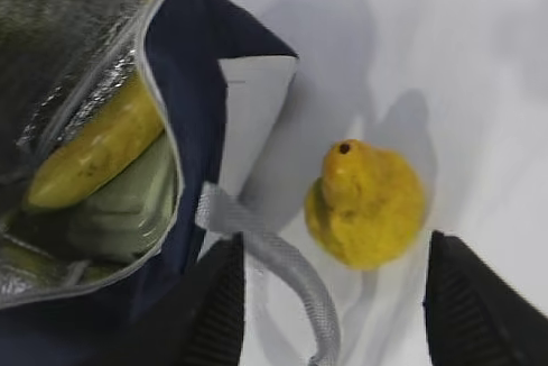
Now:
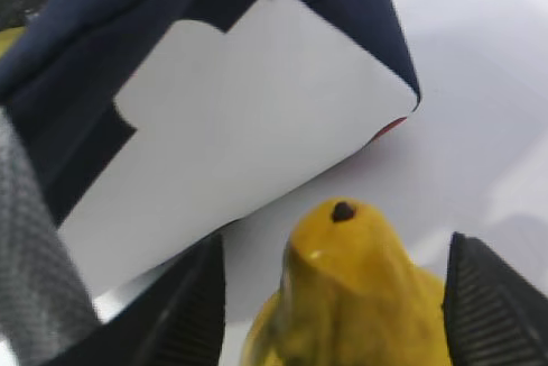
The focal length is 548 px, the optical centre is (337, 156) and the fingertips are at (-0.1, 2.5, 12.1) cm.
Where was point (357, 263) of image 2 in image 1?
[360, 166]
